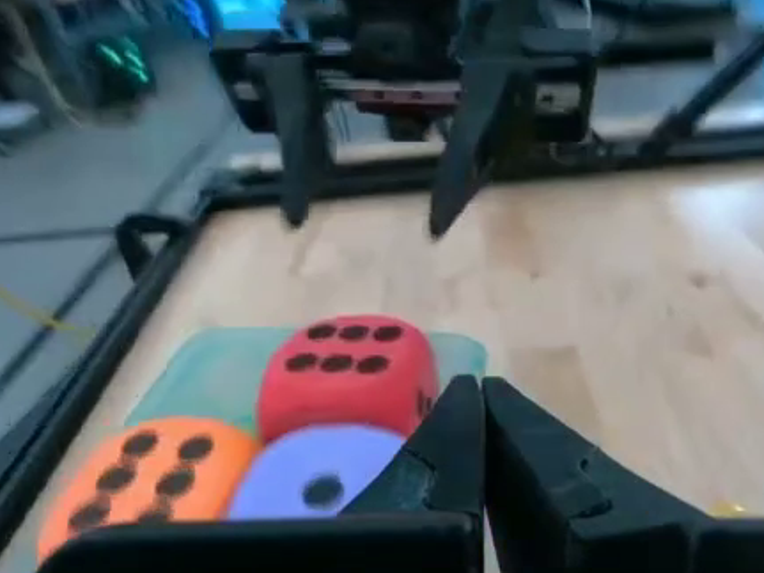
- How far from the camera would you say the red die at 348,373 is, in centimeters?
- Approximately 27 centimeters.
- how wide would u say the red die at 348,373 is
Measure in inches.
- Approximately 3 inches.
